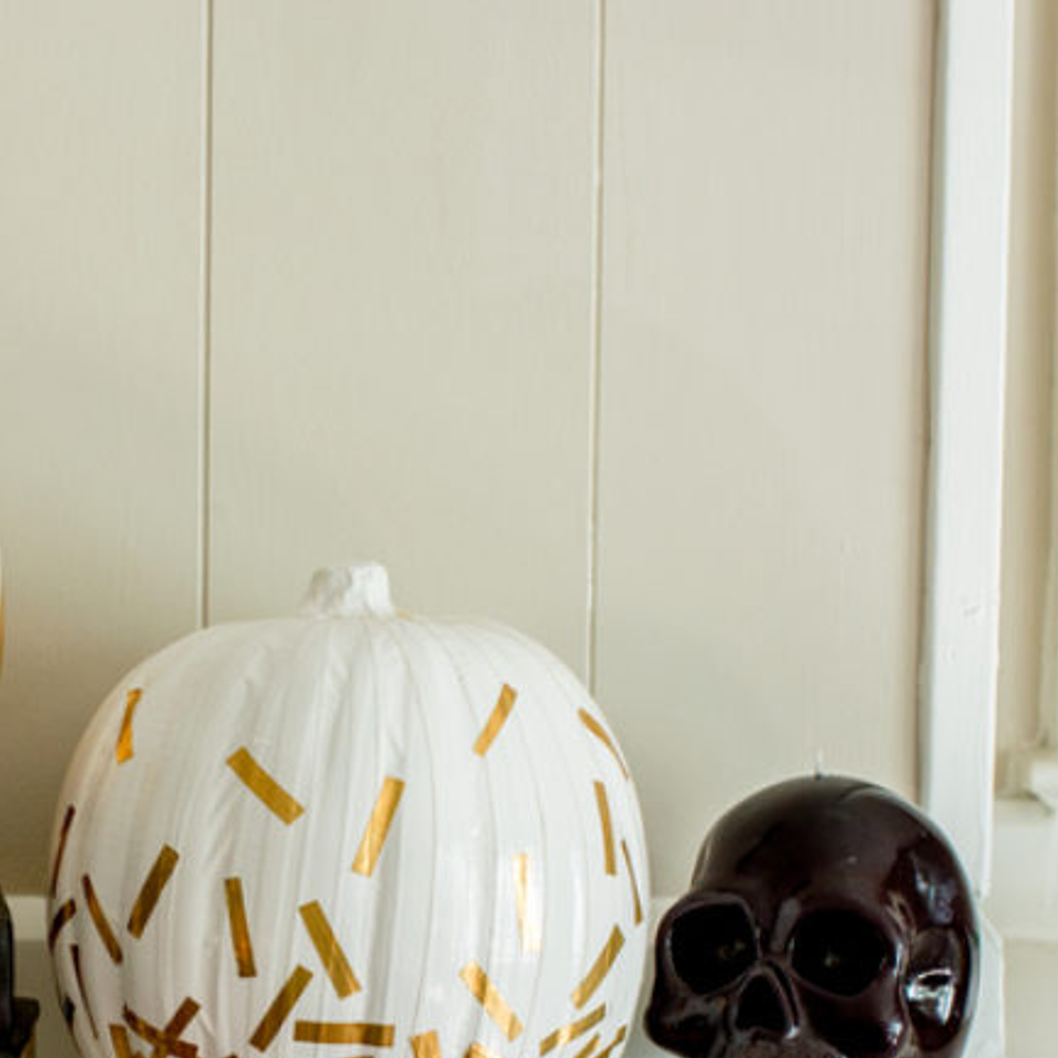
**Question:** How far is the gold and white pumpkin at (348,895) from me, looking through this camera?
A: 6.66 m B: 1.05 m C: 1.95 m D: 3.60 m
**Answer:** B: 1.05 m

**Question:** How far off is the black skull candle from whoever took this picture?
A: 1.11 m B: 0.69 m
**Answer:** A: 1.11 m

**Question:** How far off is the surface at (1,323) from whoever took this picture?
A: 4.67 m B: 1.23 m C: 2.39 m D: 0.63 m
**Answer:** B: 1.23 m

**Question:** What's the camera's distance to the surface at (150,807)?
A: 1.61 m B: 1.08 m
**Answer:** B: 1.08 m

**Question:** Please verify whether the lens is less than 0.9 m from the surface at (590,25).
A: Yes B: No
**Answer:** B: No

